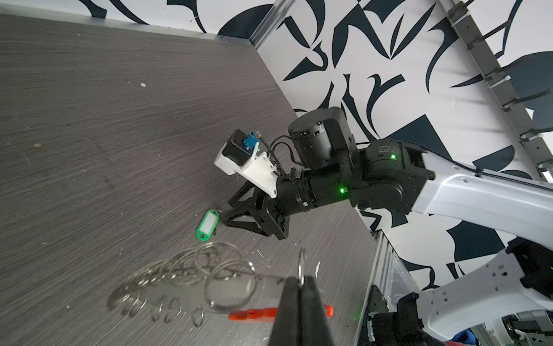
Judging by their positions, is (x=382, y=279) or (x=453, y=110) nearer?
(x=453, y=110)

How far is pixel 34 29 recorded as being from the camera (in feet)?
1.059

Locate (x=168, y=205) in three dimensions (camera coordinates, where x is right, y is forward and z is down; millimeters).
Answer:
(-152, 339, 43)

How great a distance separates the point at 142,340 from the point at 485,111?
75.8 centimetres

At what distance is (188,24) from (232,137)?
407mm

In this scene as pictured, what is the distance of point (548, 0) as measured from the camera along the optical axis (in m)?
0.376

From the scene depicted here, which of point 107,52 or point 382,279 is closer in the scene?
point 107,52

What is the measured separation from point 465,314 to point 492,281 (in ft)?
0.245

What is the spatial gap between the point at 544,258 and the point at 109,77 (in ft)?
2.109

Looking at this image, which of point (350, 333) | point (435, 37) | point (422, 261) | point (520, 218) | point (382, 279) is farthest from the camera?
point (422, 261)

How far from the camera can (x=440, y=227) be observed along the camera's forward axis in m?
0.640

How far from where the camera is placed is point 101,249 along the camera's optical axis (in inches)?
10.85

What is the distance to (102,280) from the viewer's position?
26.6 centimetres

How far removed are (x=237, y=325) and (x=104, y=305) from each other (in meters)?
0.164

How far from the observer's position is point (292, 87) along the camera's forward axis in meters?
0.739

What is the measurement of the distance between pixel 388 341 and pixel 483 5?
704 millimetres

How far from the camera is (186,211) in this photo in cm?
35.3

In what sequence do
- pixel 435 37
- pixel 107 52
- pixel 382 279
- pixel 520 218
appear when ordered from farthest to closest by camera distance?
1. pixel 382 279
2. pixel 435 37
3. pixel 107 52
4. pixel 520 218

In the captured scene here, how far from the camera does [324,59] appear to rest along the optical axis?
0.651m

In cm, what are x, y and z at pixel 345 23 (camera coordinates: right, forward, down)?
(19.4, 58.7, -38.7)

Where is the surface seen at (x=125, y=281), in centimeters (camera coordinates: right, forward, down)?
(-16.9, 27.7, 11.4)

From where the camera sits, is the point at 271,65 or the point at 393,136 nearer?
the point at 393,136

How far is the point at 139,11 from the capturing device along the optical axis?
0.443m
